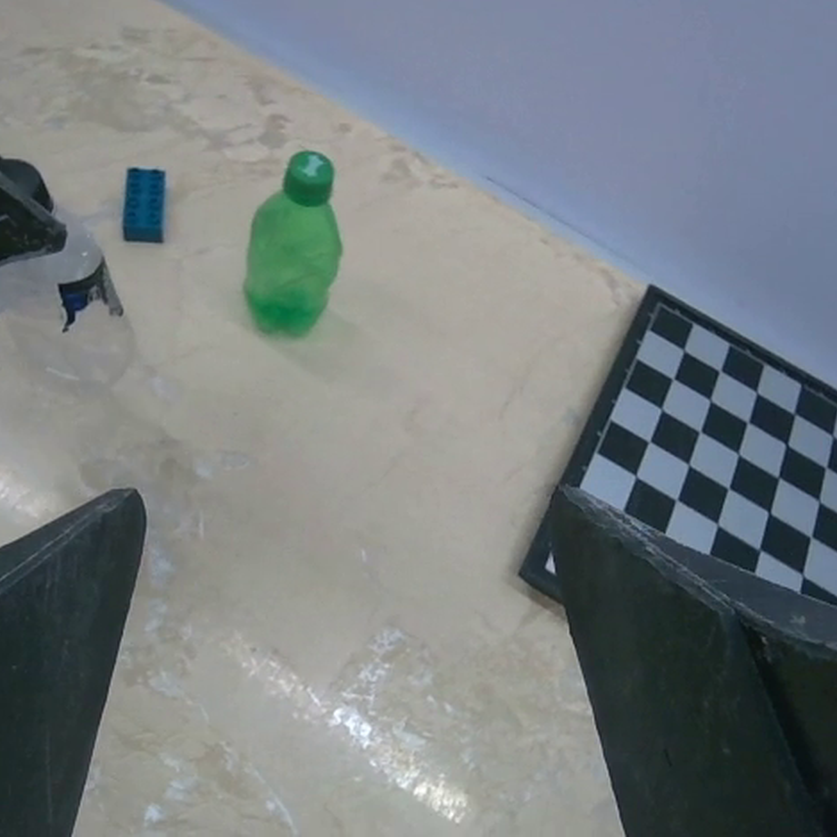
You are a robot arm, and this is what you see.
Should the TCP slide left or right to align with the green cap at column 307, row 184?
A) left
B) right
Answer: A
Is the green bottle at column 295, row 240 leftwards compared to the claw?
A) Yes
B) No
Answer: A
How much farther forward along the gripper's pointing direction is the green cap at column 307, row 184 than the fingertips?
A) 30.2cm
B) 14.2cm
C) 20.7cm
Answer: A
